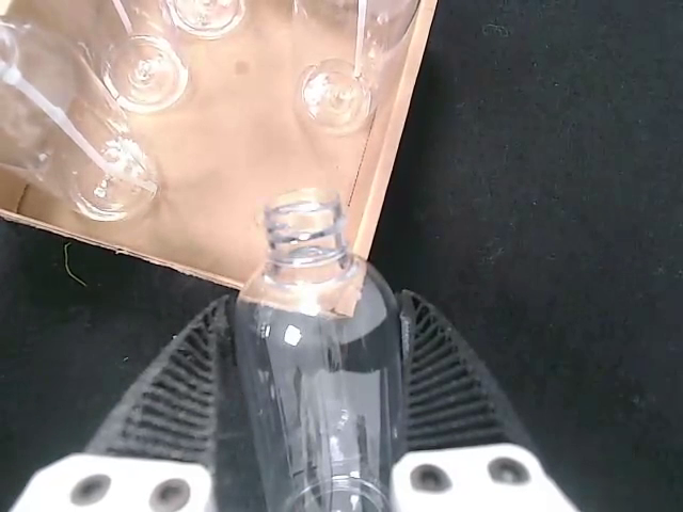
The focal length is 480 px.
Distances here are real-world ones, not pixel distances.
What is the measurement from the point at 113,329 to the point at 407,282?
133 mm

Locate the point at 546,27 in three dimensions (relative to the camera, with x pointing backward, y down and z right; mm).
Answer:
(-258, -118, 112)

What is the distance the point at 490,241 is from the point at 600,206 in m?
0.061

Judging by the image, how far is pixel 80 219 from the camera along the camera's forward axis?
0.218 metres

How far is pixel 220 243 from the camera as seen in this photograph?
22.3 centimetres

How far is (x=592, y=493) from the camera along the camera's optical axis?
222 millimetres

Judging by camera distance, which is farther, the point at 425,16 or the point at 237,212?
the point at 237,212

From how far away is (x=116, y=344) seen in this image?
21.2 centimetres

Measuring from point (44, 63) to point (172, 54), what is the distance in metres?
0.110

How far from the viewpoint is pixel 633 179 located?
24.9cm

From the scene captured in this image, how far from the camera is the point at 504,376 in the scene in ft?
0.745

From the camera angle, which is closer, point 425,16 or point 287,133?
point 425,16

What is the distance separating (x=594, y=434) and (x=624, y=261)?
0.278 feet

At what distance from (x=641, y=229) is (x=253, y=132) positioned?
0.655 feet

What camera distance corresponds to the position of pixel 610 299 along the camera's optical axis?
0.238 metres

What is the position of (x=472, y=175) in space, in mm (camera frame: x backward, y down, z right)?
(-241, -37, 68)

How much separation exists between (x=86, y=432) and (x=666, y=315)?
27.4 centimetres

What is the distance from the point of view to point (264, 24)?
0.240 m

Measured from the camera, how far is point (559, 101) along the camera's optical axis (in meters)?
0.252

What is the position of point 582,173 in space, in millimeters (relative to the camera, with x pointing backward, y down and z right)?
(-247, -39, 125)
